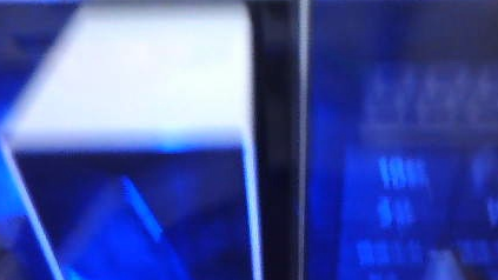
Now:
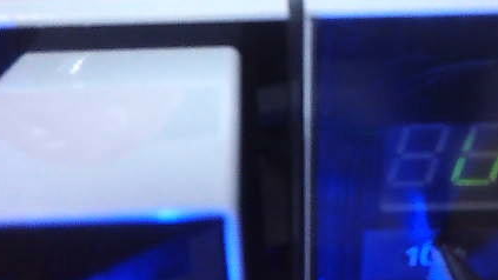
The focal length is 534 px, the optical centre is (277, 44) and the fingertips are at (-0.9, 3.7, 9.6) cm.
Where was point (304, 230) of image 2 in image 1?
[299, 151]
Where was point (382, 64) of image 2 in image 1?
[362, 25]
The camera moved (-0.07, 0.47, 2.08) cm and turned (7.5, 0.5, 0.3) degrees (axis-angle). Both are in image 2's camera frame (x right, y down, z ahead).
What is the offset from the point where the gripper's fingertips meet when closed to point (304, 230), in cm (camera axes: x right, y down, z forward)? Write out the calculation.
Match in image 1: (299, 151)
Lens distortion: small, but the shift is too small to rely on once the turn is undone
Depth ≈ 9.5 cm
Right of the camera = (x - centre x) · depth / focal length = (304 - 277) · 9.5 / 534 = 0.5 cm
Down from the camera = (y - centre y) · depth / focal length = (230 - 44) · 9.5 / 534 = 3.3 cm
From the fingertips = (right, down, depth) - fingertips = (0.5, 3.3, 9.5) - (-0.9, 3.7, 9.6) = (1.4, -0.4, -0.1) cm
Between the fingers? yes
